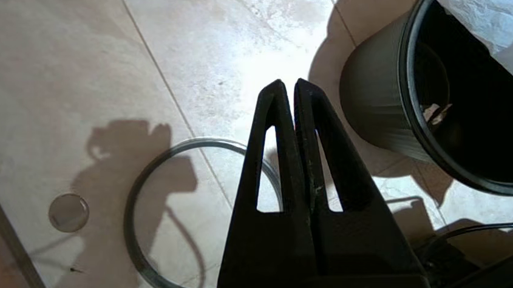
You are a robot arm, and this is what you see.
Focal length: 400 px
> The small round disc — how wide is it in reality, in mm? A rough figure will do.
61 mm
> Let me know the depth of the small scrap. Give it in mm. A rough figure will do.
648 mm
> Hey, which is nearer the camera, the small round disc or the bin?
the bin
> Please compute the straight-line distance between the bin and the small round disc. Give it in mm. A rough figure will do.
484 mm
